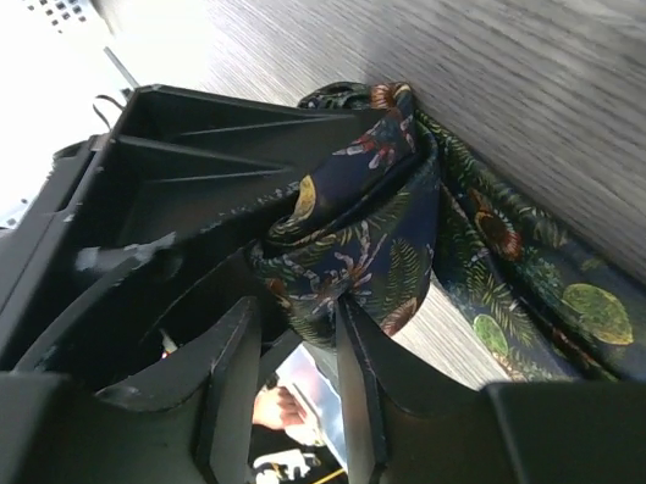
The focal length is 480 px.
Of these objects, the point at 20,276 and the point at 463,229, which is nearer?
the point at 20,276

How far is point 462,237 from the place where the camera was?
14.5 cm

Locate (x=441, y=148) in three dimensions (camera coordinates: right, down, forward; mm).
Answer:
(34, -27, 138)

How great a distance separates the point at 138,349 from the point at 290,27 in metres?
0.131

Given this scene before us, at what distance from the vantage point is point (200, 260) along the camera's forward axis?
11.6cm

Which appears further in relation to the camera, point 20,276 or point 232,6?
point 232,6

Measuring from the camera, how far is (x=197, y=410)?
2.55 inches

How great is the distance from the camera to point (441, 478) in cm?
4.4

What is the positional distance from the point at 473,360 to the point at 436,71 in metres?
0.123

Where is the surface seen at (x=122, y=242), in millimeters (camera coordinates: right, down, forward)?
(-53, 0, 125)

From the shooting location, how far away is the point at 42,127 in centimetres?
79.7

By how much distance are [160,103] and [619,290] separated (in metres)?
0.136

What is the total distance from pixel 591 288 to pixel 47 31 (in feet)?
1.733

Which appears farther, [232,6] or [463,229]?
[232,6]

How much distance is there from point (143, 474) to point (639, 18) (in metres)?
0.100

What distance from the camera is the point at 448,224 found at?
149 mm

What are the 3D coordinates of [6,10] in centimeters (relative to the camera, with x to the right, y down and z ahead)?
(-28.9, -21.2, 42.4)

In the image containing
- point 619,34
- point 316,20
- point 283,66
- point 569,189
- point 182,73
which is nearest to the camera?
point 619,34

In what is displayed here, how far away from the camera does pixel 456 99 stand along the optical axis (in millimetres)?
126

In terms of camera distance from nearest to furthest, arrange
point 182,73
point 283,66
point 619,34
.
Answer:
1. point 619,34
2. point 283,66
3. point 182,73

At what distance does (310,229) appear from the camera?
0.398 ft

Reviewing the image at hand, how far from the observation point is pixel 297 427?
2.759ft
